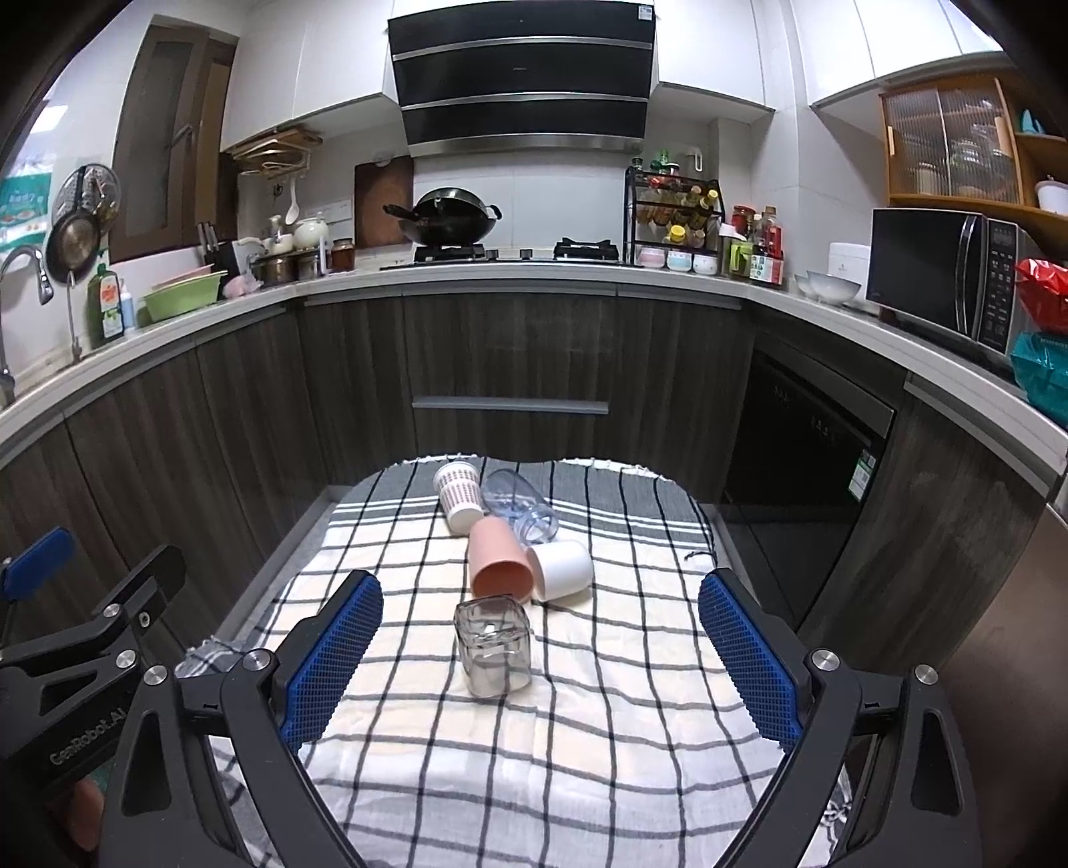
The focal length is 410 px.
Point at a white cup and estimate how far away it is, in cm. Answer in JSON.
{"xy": [561, 565], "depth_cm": 45.8}
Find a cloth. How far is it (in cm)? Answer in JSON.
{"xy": [628, 754], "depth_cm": 29.5}
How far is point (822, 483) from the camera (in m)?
0.695
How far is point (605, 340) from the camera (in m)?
1.105
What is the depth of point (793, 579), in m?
0.780
